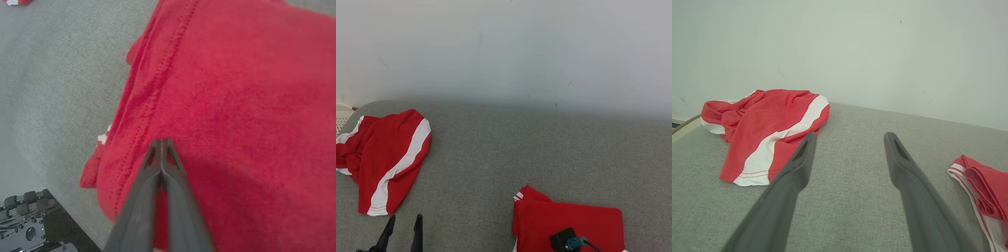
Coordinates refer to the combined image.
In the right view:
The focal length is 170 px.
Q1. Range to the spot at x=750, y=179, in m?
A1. ~0.217 meters

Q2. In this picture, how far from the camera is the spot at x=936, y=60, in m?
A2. ~0.573 meters

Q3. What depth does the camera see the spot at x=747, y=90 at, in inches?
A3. ~28.2 inches

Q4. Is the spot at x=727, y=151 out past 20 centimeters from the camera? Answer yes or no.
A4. yes

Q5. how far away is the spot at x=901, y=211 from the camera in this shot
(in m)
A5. ~0.201 meters

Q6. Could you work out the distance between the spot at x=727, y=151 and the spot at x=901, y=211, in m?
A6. ~0.273 meters

